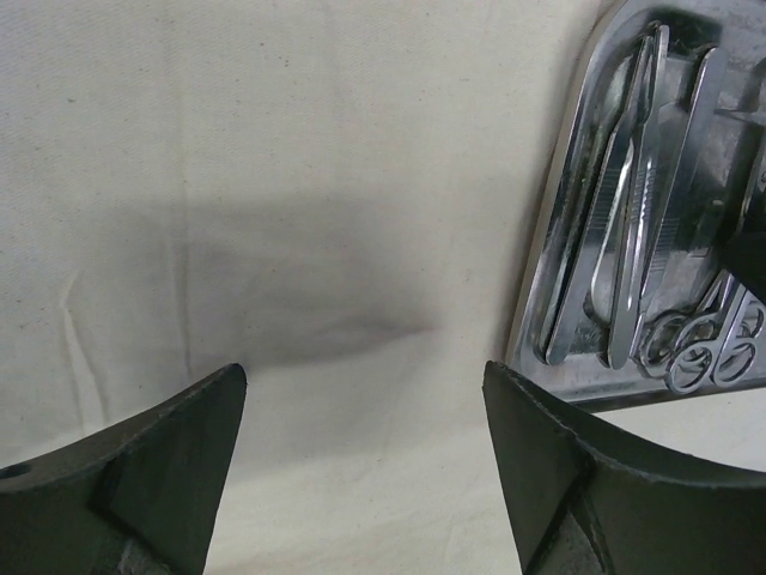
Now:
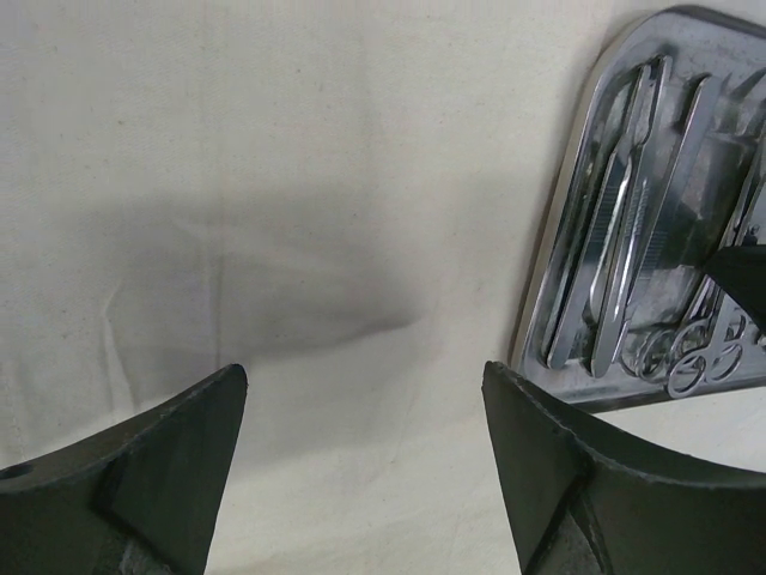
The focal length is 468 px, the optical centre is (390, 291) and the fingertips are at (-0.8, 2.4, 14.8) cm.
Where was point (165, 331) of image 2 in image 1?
[130, 322]
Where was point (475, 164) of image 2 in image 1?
[461, 145]
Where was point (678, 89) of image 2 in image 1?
[682, 62]
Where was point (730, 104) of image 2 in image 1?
[743, 79]
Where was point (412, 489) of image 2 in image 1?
[401, 489]
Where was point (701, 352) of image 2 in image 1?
[707, 348]
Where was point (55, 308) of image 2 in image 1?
[10, 297]
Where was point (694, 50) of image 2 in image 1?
[702, 19]
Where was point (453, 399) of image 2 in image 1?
[441, 396]
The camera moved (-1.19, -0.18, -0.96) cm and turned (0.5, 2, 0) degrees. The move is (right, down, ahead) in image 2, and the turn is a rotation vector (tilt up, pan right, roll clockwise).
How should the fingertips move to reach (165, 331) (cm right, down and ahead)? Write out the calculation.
Match in image 1: (130, 322)
Lens distortion: small
With the camera's turn undone = (130, 322) rotated by (-0.5, -2, 0) degrees = (108, 327)
Parallax in x = 108 - 165 = -57 px
Pixels from centre = 108 - 390 = -282 px
Depth = (focal length * move right - pixels from centre * move ahead) / parallax = (468 * (-1.19) - (-282) * (-0.96)) / (-57) = (-556.92 - 270.72) / (-57) = -827.64 / (-57) = 14.5 cm
Right of the camera = (x - centre x) * depth / focal length = (165 - 390) * 14.5 / 468 = -7.0 cm
Down from the camera = (y - centre y) * depth / focal length = (331 - 291) * 14.5 / 468 = 1.2 cm
Offset = (right, down, depth) - fingertips = (-7.0, 1.2, 14.5) - (-0.8, 2.4, 14.8) = (-6.2, -1.2, -0.3) cm
Between the fingers? no
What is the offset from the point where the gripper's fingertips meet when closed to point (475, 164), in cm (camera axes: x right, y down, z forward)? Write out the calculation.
Match in image 1: (461, 145)
Lens distortion: small
With the camera's turn undone = (461, 145) rotated by (-0.5, -2, 0) degrees = (444, 150)
Parallax in x = 444 - 475 = -31 px
Pixels from centre = 444 - 390 = 54 px
Depth = (focal length * move right - pixels from centre * move ahead) / parallax = (468 * (-1.19) - 54 * (-0.96)) / (-31) = (-556.92 - (-51.84)) / (-31) = -505.08 / (-31) = 16.3 cm
Right of the camera = (x - centre x) * depth / focal length = (475 - 390) * 16.3 / 468 = 3.0 cm
Down from the camera = (y - centre y) * depth / focal length = (164 - 291) * 16.3 / 468 = -4.4 cm
Offset = (right, down, depth) - fingertips = (3.0, -4.4, 16.3) - (-0.8, 2.4, 14.8) = (3.8, -6.8, 1.5) cm
Between the fingers? no
